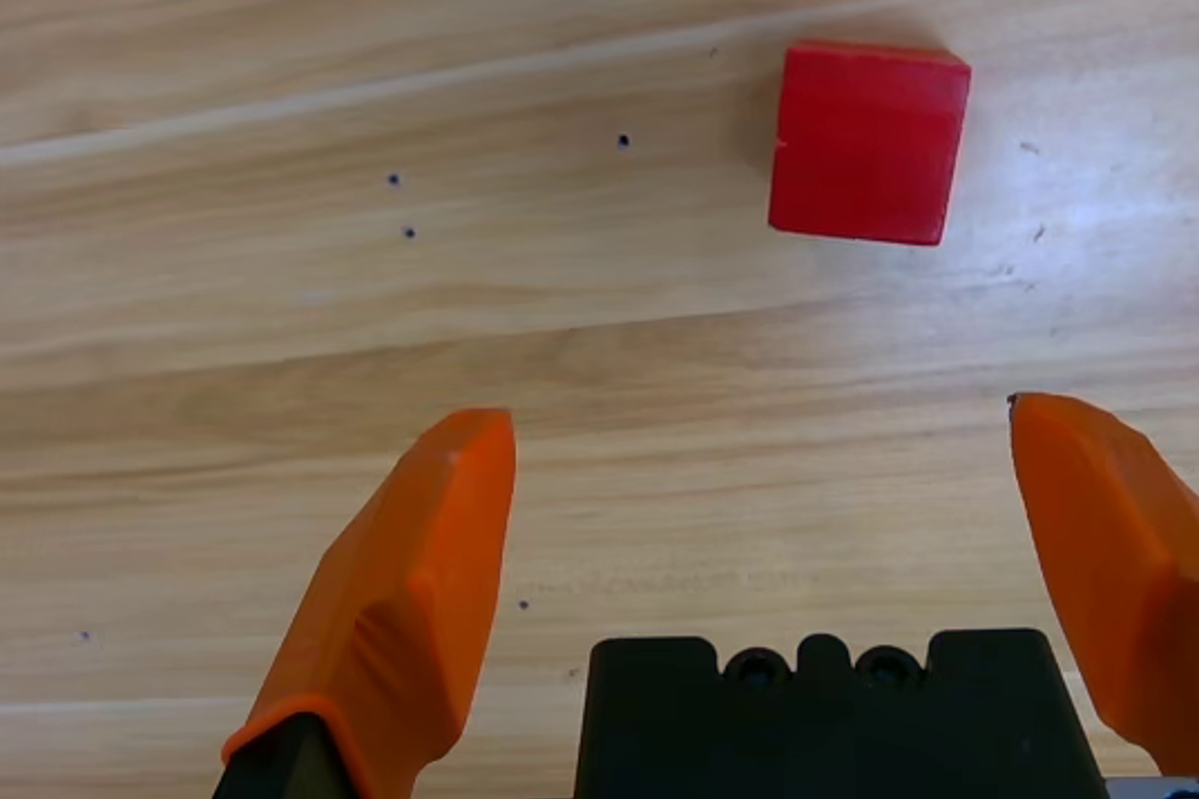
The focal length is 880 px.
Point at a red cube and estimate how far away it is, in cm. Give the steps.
Position in the image: (871, 143)
Edges: (776, 132), (959, 150)
Size in pixels = sqrt((959 - 776)**2 + (150 - 132)**2) = 184 px
Real size ~ 4.0 cm
Depth = focal length * real size / size in pixels = 880 * 4.0 / 184 = 19.1 cm
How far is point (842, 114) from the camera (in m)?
0.190
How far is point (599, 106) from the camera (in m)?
0.238
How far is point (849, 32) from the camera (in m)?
0.222
